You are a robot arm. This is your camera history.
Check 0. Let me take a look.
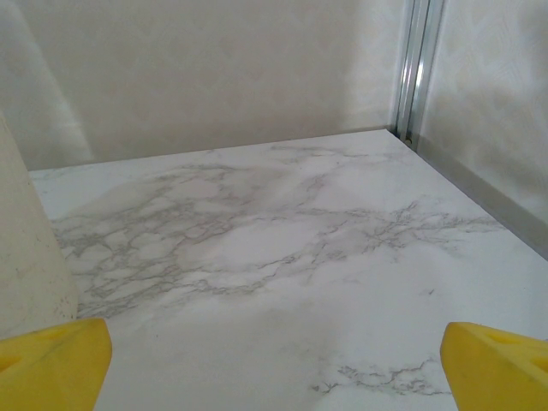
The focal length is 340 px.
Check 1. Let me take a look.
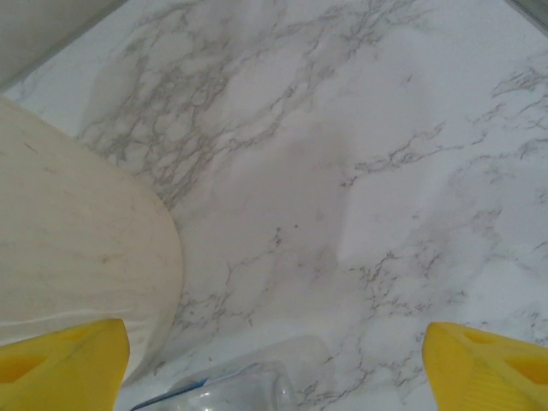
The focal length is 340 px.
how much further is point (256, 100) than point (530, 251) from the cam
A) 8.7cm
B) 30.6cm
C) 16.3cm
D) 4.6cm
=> A
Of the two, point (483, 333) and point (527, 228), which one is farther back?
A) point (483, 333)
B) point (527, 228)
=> B
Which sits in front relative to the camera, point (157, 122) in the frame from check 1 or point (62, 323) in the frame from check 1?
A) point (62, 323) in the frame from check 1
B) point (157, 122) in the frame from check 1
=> A
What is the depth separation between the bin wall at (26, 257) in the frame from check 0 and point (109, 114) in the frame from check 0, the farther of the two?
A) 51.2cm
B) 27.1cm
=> B
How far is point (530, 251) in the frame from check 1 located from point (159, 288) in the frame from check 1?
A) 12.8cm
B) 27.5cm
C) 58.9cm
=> B
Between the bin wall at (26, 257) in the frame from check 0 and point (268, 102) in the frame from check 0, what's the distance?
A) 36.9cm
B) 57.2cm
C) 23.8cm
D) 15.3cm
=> A
